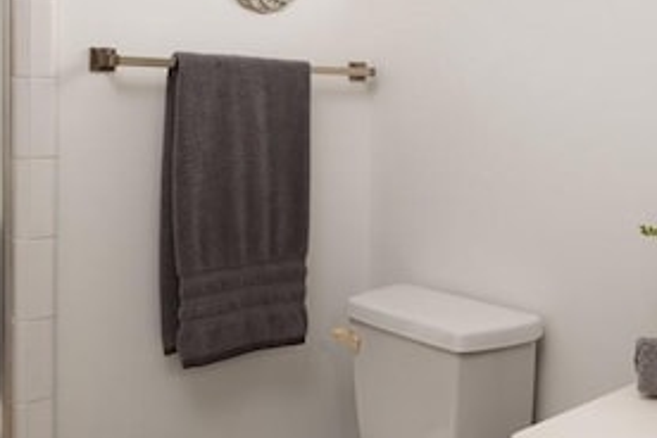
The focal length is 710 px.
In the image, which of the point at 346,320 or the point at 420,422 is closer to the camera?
the point at 420,422

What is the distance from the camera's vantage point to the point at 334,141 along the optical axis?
6.16 feet

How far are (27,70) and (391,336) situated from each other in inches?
35.3

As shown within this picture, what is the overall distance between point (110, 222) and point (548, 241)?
0.92 meters

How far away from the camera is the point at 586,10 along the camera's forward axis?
1.24m

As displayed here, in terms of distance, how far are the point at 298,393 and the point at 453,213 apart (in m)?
0.62

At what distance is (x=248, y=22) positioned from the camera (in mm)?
1724

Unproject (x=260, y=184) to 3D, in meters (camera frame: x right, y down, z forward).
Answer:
(-0.14, -0.09, 1.70)

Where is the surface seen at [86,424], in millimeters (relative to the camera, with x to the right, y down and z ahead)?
(-469, 404, 1667)

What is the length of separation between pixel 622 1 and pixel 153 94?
1.02 metres

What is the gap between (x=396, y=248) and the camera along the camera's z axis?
1.85 m

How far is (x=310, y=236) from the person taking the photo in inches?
73.3

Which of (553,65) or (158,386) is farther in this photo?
(158,386)

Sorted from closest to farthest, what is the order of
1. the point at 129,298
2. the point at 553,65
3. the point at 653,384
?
1. the point at 653,384
2. the point at 553,65
3. the point at 129,298

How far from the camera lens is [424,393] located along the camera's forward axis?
146 centimetres

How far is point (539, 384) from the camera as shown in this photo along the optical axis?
145 centimetres

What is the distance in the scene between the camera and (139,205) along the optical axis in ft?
5.48

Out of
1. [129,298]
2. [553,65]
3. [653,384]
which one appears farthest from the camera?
[129,298]

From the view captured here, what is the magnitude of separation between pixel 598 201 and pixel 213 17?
0.97 m

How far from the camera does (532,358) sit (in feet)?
4.67

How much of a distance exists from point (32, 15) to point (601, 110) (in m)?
1.12

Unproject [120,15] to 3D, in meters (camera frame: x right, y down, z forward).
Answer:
(-0.43, -0.44, 1.58)

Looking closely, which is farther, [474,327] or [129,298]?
[129,298]
